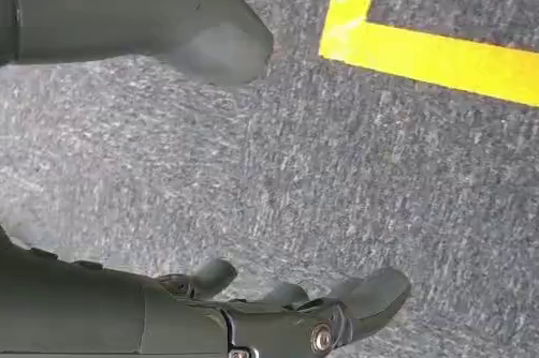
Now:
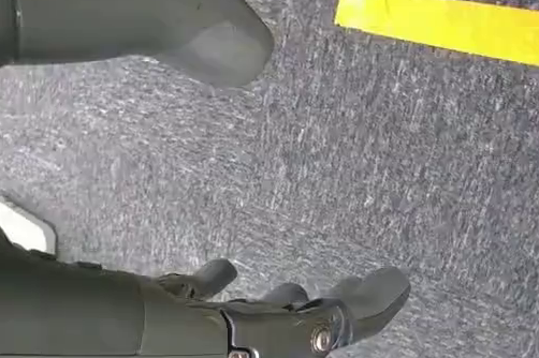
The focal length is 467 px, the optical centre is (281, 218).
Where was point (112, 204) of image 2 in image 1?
[94, 227]
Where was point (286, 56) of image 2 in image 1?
[270, 85]
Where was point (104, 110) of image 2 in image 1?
[89, 134]
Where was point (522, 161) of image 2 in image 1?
[501, 194]
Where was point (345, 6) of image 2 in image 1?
[328, 39]
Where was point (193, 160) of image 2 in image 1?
[177, 185]
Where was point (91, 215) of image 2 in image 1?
[73, 238]
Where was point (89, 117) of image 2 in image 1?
[74, 139]
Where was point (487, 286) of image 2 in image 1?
[468, 318]
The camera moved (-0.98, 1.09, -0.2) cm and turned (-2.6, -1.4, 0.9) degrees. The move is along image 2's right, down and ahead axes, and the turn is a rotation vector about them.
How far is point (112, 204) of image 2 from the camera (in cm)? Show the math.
In image 1: (94, 227)
Lens distortion: small
Without the rotation = (94, 227) rotated by (2.6, 1.4, -0.9) degrees = (107, 209)
Parallax in x = 107 − 112 = -5 px, too small to triangulate
Estimated depth ≈ 104.4 cm
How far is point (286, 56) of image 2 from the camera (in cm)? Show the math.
In image 1: (270, 85)
Lens distortion: small
Without the rotation = (270, 85) rotated by (2.6, 1.4, -0.9) degrees = (279, 62)
Parallax in x = 279 − 286 = -7 px, too small to triangulate
Estimated depth ≈ 74.4 cm
